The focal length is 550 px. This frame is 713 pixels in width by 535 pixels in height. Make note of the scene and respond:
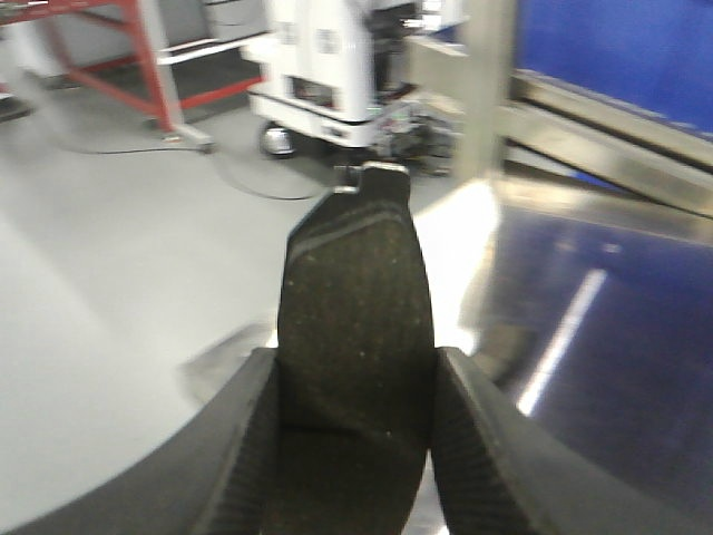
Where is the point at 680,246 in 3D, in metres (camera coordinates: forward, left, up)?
(0.526, -0.309, 0.003)

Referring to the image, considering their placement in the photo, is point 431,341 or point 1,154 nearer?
point 431,341

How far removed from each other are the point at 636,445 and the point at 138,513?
0.374m

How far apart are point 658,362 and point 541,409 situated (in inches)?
4.07

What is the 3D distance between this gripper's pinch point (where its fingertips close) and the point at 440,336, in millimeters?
337

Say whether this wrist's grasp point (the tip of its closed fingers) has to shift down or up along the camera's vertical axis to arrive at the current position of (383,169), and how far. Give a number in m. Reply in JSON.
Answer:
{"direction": "up", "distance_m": 0.049}

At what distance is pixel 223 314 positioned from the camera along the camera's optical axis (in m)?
1.755

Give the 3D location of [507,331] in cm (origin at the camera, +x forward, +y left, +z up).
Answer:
(44.6, -12.3, -6.6)

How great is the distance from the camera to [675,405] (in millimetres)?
381

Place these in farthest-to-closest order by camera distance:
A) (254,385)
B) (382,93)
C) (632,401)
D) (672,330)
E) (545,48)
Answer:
(382,93)
(545,48)
(672,330)
(632,401)
(254,385)

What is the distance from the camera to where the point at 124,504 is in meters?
0.063

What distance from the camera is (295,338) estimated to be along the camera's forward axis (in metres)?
0.114

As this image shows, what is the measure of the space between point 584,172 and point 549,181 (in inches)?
2.51

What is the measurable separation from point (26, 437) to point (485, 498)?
64.83 inches

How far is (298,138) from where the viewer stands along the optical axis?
2.608 metres

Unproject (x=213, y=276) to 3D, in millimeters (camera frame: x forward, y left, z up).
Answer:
(1919, 496, -94)

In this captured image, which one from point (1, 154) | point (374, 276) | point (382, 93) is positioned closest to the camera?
point (374, 276)

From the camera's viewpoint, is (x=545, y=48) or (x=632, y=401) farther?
(x=545, y=48)

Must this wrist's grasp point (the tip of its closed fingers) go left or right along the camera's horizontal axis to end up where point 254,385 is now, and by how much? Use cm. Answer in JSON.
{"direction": "left", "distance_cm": 1.8}

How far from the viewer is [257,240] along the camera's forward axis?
2084 mm

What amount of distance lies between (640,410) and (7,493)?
1427mm

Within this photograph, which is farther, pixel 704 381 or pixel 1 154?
pixel 1 154

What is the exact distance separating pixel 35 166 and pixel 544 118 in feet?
9.066

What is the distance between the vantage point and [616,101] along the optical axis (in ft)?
2.334

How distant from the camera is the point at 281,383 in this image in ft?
0.361

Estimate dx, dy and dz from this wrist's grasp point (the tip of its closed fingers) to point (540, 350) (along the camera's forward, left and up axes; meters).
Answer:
(0.307, -0.143, -0.048)

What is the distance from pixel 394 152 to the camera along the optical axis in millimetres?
2386
